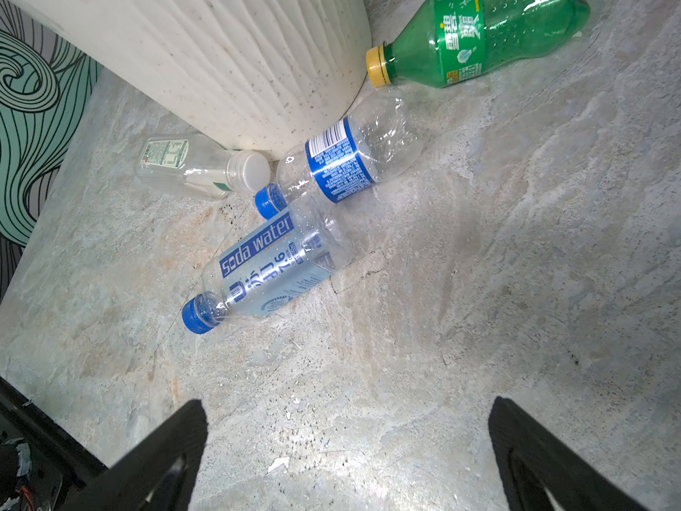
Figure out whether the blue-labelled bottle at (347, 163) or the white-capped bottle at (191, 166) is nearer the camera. blue-labelled bottle
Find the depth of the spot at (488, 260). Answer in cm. 21.2
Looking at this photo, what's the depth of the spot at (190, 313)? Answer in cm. 26.3
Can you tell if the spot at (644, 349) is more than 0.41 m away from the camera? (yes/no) No.
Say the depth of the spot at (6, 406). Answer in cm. 42.5
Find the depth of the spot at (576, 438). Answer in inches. 6.7
